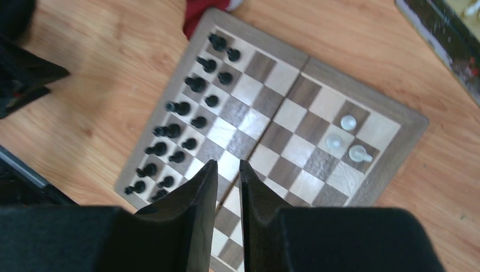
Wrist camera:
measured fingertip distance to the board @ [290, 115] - 156 mm.
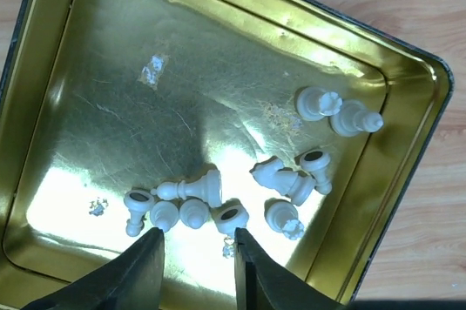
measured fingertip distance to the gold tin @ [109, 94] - 92 mm.
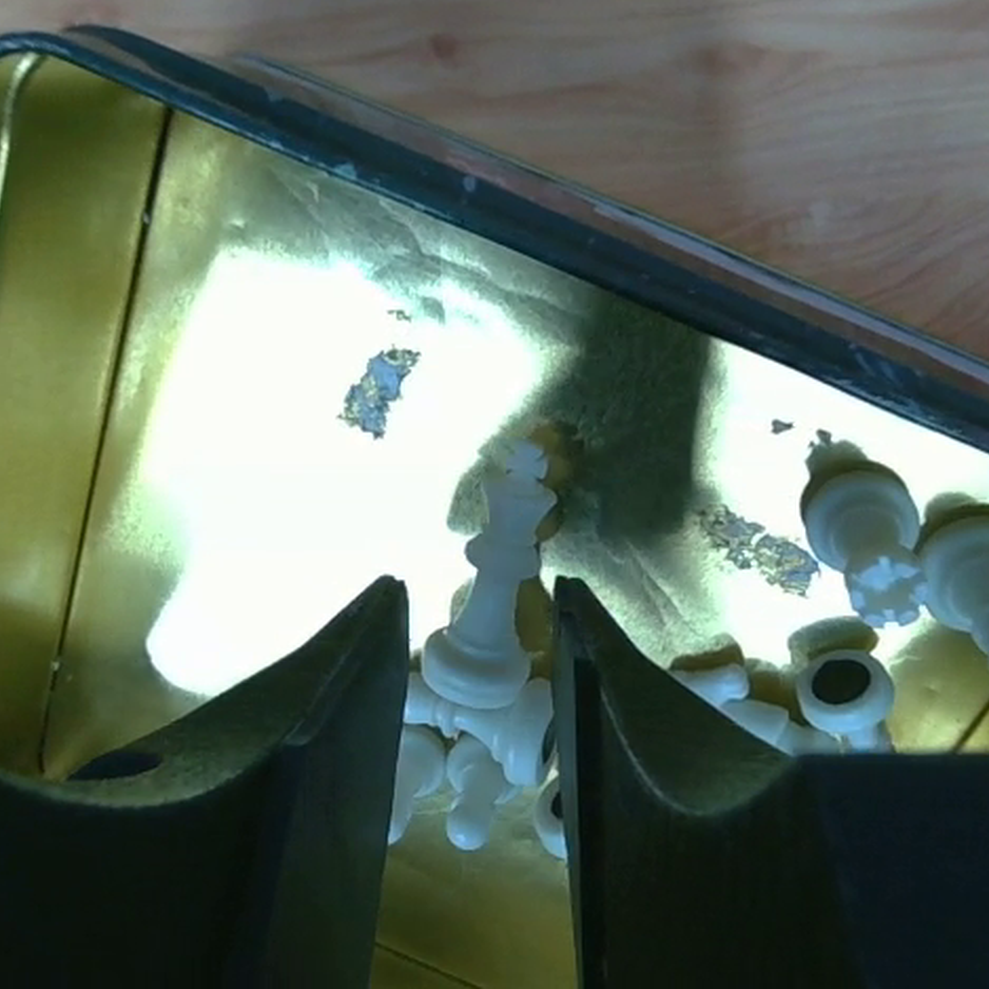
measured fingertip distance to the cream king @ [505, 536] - 13 mm.
